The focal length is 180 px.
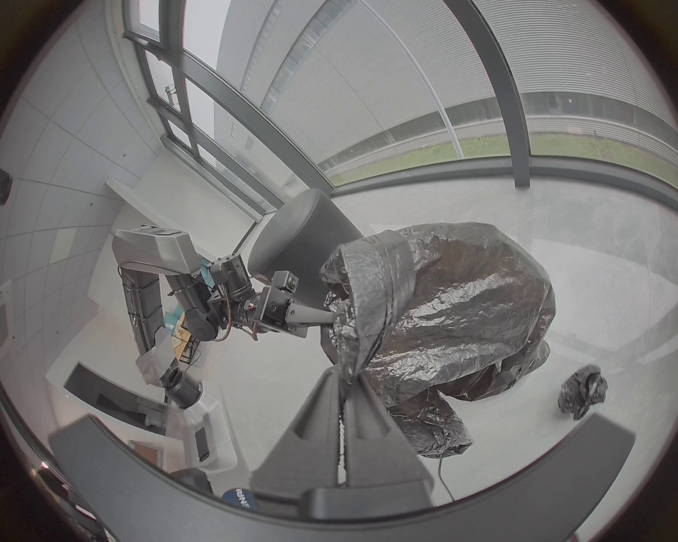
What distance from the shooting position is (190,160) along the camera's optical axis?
246.3cm

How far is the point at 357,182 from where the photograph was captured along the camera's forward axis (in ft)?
4.344

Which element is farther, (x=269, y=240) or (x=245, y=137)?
(x=245, y=137)

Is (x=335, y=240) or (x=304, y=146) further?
(x=304, y=146)

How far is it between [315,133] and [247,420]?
6.112 ft

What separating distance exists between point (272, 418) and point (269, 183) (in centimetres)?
252.4

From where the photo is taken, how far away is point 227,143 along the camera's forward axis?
1750mm

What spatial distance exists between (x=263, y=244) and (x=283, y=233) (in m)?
0.113

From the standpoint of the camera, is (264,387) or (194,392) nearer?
(194,392)

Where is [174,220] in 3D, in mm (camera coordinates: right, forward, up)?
(-2950, 2531, 907)

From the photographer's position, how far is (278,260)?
0.400 m

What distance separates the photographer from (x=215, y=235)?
10.060 ft

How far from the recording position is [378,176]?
45.37 inches

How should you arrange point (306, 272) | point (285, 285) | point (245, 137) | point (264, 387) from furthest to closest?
point (245, 137), point (264, 387), point (306, 272), point (285, 285)

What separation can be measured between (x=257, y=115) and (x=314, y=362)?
1716 millimetres

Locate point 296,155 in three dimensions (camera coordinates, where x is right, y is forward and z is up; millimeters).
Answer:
(-346, 1341, 958)

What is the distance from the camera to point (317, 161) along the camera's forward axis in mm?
1362

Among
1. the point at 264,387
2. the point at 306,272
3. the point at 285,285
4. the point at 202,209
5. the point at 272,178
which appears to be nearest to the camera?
the point at 285,285

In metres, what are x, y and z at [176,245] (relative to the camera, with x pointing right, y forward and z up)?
(-0.250, 0.223, 0.039)

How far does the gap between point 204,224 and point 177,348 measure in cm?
222.9

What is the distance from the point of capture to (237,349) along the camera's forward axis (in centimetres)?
131.5

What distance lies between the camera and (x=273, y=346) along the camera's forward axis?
1.001 metres

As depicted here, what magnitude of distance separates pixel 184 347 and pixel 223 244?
1.990 metres
